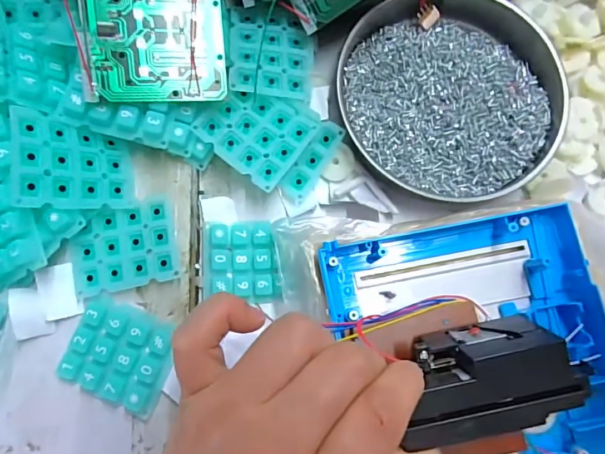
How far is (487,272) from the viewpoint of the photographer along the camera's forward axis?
232 mm

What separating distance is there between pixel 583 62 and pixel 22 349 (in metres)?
0.382

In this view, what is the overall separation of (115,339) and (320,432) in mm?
141

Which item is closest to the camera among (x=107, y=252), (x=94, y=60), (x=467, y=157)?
(x=94, y=60)

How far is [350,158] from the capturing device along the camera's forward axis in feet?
0.856

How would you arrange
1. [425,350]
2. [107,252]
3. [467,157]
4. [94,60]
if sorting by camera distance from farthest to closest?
[467,157] > [107,252] > [94,60] > [425,350]

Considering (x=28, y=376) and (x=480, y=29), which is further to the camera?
(x=480, y=29)

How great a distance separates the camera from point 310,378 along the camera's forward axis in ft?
0.488

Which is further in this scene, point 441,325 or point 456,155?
point 456,155

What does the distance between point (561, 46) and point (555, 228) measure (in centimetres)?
13.3

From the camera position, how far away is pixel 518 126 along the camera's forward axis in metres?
0.261

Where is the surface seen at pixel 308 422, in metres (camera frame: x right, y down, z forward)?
(0.002, 0.065, 0.142)

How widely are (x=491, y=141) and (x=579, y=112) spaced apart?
5.7 centimetres

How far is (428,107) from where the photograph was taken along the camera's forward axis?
10.77 inches

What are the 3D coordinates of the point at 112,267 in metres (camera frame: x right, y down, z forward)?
(-0.107, 0.023, 0.235)

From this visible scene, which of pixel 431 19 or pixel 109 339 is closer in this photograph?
pixel 109 339

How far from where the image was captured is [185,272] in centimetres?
24.1

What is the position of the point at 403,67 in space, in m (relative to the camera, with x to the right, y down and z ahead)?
(0.065, -0.103, 0.274)

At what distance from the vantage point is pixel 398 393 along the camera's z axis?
0.507 ft

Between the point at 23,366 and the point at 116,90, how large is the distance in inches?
6.31

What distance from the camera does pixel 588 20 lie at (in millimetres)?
272

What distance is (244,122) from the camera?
9.90 inches

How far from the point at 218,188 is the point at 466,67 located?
177mm
